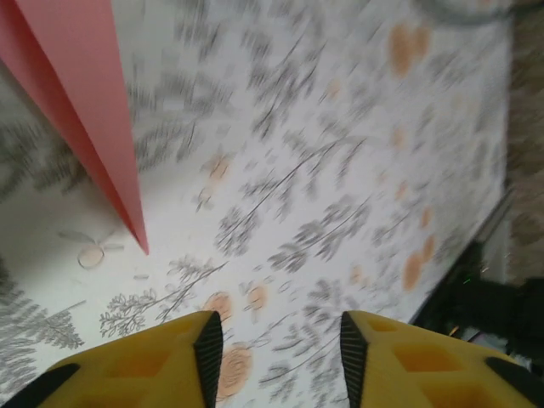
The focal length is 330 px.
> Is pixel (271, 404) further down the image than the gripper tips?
Yes.
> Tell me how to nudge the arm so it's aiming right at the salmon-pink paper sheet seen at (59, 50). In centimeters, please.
7.1 cm to the left; 7.0 cm up.
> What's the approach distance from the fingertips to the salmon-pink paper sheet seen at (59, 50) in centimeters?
4.7 cm.
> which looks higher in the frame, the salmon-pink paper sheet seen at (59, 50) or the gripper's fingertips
The salmon-pink paper sheet seen at (59, 50).
